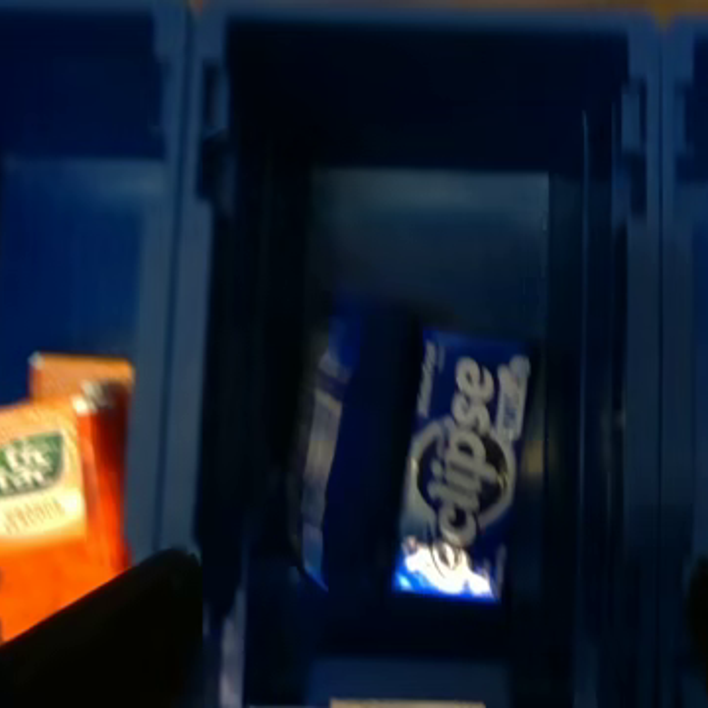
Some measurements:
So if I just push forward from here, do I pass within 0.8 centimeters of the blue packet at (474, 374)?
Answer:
No.
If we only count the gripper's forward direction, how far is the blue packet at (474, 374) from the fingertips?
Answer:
9.1 centimeters.
